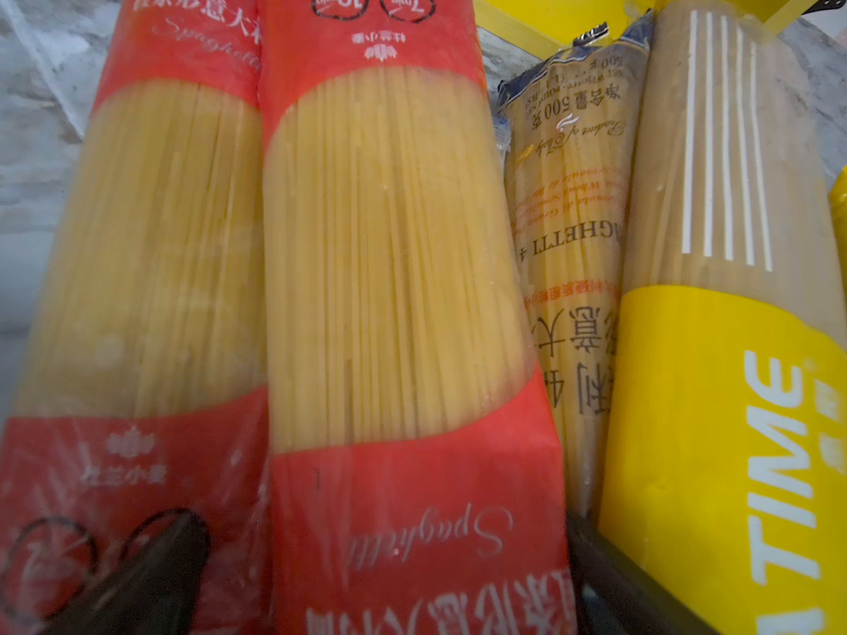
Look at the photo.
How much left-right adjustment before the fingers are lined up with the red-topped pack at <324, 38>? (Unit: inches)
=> Left by 0.6 in
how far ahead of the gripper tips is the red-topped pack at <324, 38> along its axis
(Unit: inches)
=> 3.2 in
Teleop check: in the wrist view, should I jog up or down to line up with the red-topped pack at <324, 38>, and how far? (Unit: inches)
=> Up by 4.6 in
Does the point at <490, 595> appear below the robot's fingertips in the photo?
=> Yes
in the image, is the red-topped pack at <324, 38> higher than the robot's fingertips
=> Yes
